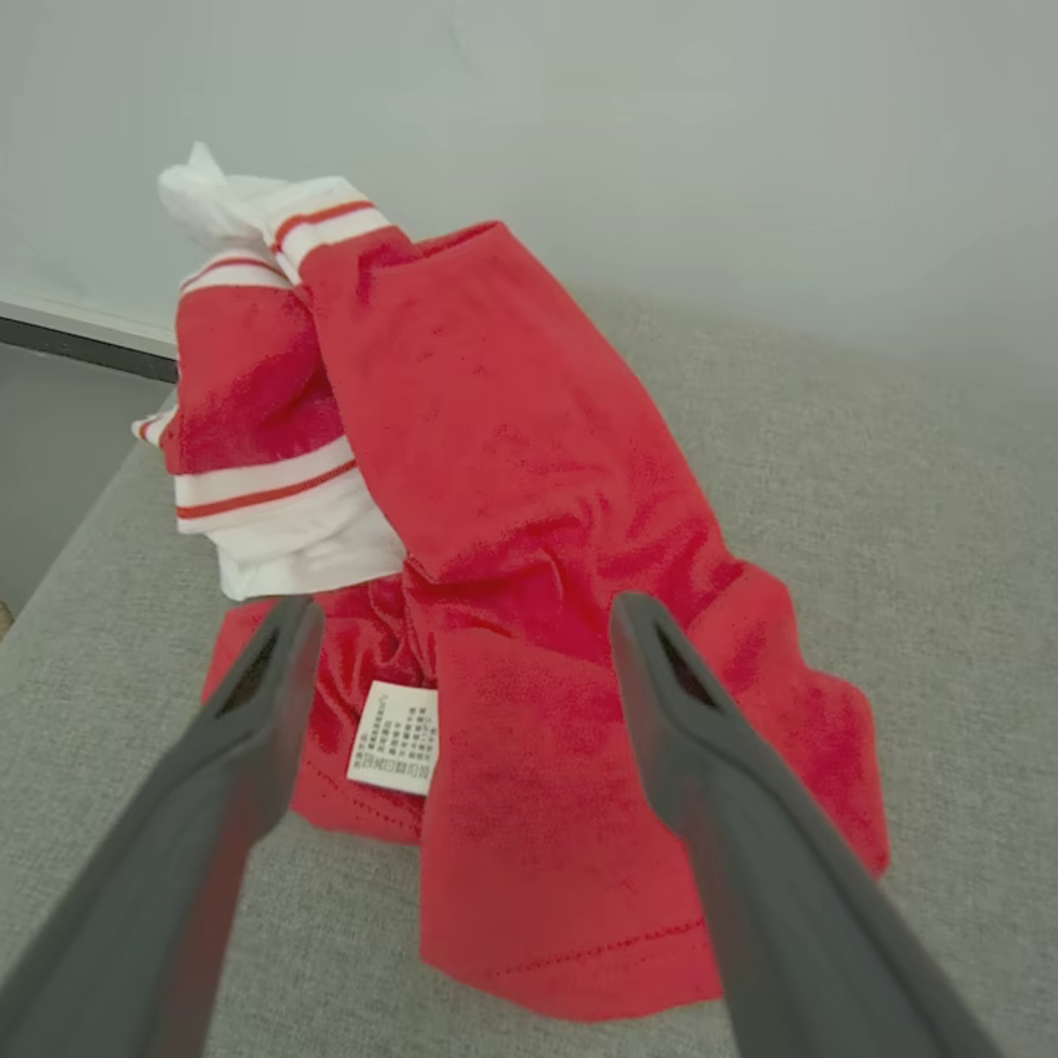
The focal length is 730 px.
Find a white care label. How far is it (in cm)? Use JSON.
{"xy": [394, 739], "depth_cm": 16.3}
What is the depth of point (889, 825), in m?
0.17
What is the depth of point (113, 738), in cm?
19.1
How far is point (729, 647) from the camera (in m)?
0.16
